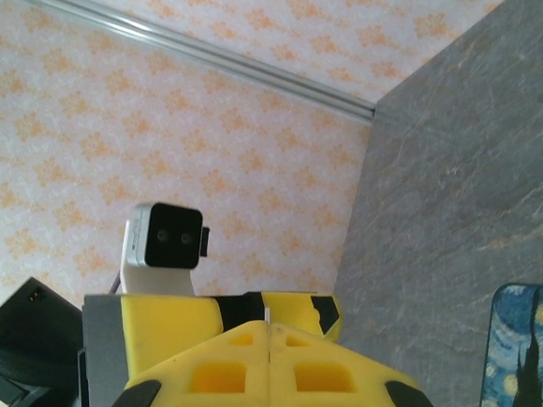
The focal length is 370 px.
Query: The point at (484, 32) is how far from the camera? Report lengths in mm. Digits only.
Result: 469
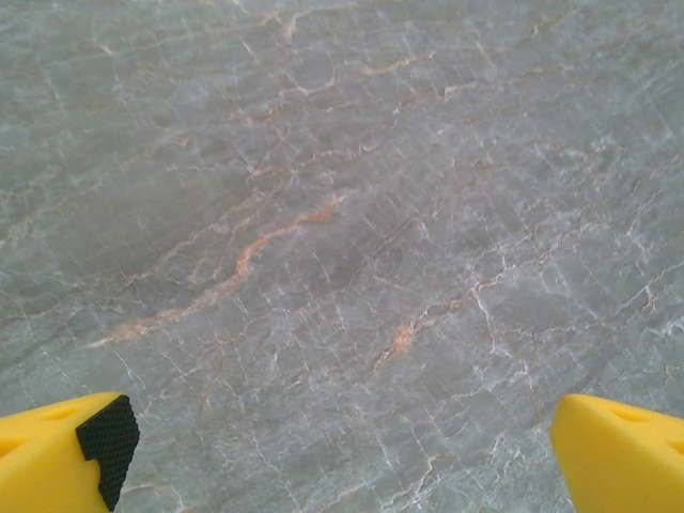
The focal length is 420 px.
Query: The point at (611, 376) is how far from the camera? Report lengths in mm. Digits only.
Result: 284
